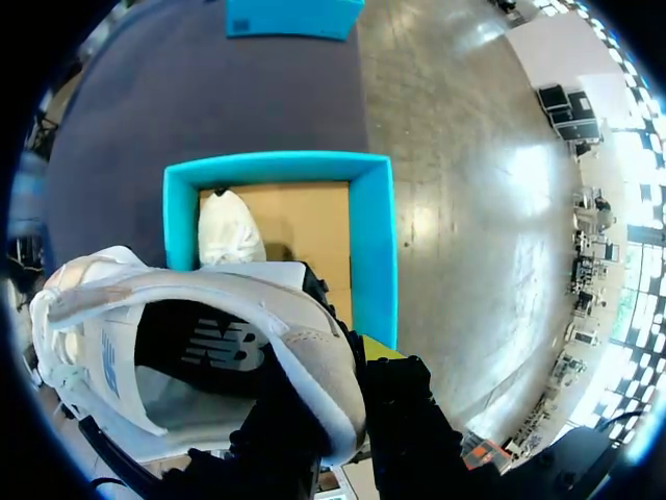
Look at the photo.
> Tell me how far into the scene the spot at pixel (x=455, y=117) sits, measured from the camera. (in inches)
Roughly 58.3 in.
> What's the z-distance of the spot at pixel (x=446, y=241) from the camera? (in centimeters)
Roughly 155.6 cm.
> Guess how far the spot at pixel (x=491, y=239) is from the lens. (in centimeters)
Roughly 179.1 cm.
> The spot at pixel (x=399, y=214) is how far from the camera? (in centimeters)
Roughly 136.9 cm.
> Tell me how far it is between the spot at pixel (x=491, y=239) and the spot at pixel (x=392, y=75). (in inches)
Roughly 66.9 in.
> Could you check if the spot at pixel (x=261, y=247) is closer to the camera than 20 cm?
Nope.
